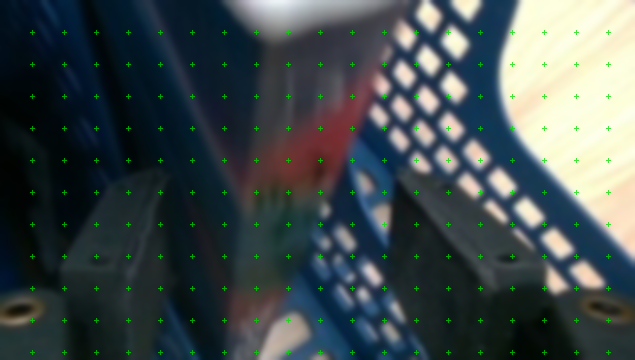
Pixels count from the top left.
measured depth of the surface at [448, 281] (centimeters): 8
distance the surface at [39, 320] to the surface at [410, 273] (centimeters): 6
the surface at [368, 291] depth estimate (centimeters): 24
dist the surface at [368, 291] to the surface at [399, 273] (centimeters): 14
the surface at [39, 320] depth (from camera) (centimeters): 6
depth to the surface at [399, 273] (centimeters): 10
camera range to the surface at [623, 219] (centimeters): 37
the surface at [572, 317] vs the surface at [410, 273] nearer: surface at [572, 317]
